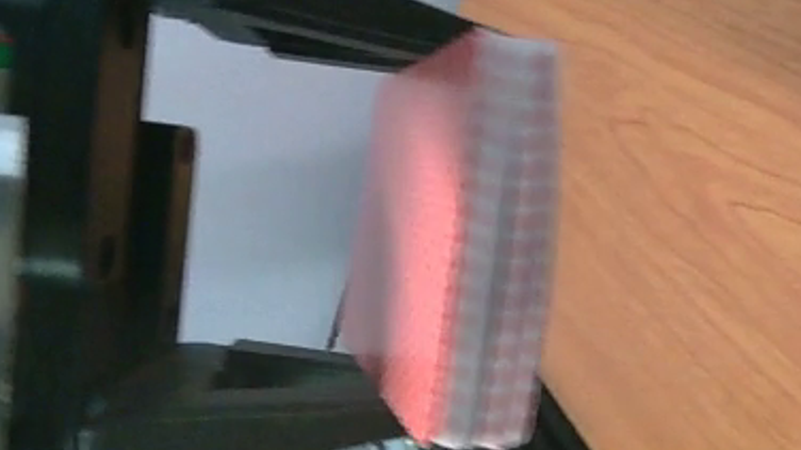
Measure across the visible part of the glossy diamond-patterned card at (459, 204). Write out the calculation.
Real size ≈ 6.3 cm
Opposite edges: (427, 442), (483, 30)
Size in pixels = √((483 - 427)² + (442 - 30)²) = 416 px
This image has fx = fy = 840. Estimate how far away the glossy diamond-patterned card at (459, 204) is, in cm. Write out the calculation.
Distance = focal length × real size / size in pixels = 840 × 6.3 / 416 = 12.7 cm
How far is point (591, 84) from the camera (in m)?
0.38
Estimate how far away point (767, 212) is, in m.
0.28
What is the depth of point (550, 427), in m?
0.38
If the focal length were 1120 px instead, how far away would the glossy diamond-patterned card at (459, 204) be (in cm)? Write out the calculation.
Distance = focal length × real size / size in pixels = 1120 × 6.3 / 416 = 17.0 cm
